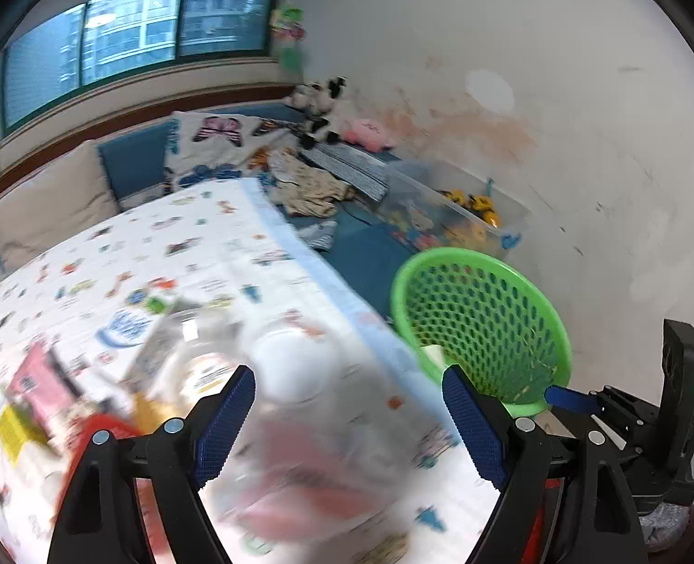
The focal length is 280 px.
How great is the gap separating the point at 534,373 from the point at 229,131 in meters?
1.243

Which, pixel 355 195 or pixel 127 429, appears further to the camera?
pixel 355 195

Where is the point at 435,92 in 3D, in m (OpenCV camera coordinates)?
(0.340, -0.735, 0.873)

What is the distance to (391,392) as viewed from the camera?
9.46 inches

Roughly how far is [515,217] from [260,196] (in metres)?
0.793

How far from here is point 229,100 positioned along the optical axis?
1.187 meters

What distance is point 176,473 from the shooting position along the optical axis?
0.159 ft

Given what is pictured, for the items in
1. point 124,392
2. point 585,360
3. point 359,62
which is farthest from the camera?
point 359,62

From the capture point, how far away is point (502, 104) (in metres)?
0.703

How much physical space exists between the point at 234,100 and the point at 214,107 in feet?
0.494

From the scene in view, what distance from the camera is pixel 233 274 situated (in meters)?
0.324

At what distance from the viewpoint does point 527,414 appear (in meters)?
0.221

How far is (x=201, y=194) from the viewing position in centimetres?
47.0

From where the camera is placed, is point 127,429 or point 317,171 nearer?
point 127,429

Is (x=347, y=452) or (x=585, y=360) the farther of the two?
(x=585, y=360)

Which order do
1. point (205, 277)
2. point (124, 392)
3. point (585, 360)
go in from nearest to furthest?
point (124, 392) < point (205, 277) < point (585, 360)

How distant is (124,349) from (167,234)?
0.803ft

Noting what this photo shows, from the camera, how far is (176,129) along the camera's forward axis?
860 millimetres

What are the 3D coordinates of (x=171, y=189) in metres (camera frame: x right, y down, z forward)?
(-0.695, -0.376, 0.923)

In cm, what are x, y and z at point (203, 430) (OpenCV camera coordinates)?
(-4.3, 4.4, 6.8)

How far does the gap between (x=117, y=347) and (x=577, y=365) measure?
1.241 m

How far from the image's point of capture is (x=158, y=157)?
0.890 meters

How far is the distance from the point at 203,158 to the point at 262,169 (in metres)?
0.248
